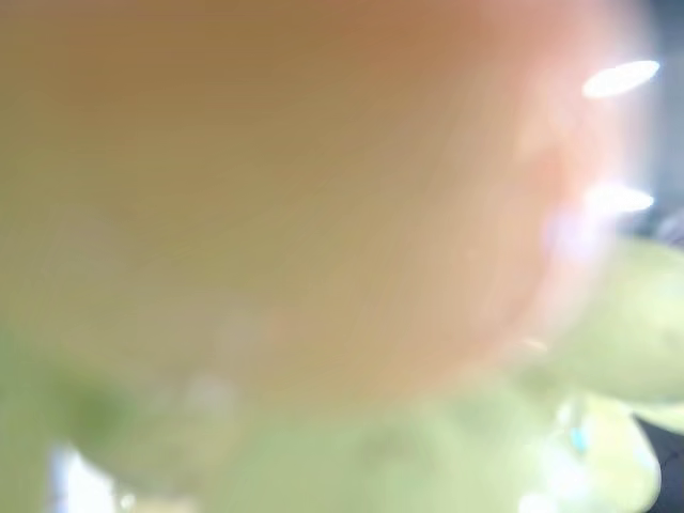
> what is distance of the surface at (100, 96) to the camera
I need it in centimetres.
around 9.2 centimetres
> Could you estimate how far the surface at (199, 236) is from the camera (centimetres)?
around 10.7 centimetres
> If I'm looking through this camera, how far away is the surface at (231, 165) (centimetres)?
around 10.4 centimetres
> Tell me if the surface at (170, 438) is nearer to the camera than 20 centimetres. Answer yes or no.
yes
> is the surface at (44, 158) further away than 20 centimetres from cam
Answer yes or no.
no
